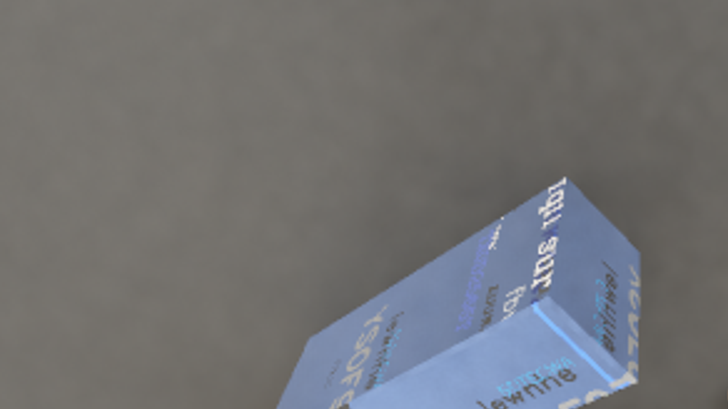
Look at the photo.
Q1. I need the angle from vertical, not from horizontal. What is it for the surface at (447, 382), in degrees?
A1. 90°

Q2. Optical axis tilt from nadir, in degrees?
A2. 41°

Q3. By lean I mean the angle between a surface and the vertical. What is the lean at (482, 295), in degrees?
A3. 0°

